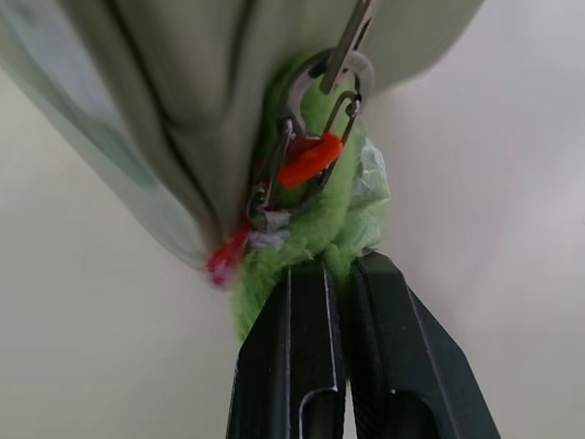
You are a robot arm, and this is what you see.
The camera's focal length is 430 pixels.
> What is the true 3D distance from the green plush keychain at (331,220) to the spot at (284,114)?
around 0.022 m
> What is the true 3D distance from the spot at (314,135) to the spot at (488,286)?
around 0.071 m
> What is the true 3D distance from the spot at (408,340) to the spot at (313,202)?
around 0.031 m
> What is the true 3D distance from the spot at (427,323) to the spot at (350,108)?
around 0.042 m
> Which is nearer to the camera, would you say: the spot at (408,340) or the spot at (488,286)?
the spot at (408,340)
> Find the depth of the green plush keychain at (331,220).
around 0.082 m
> Please tell me the depth of the spot at (314,135) as seen from the camera.
around 0.079 m
